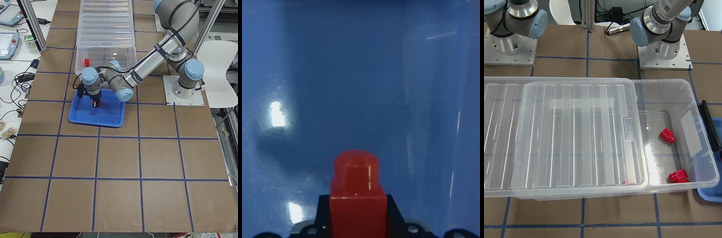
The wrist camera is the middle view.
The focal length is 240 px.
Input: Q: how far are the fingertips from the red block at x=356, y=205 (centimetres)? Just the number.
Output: 3
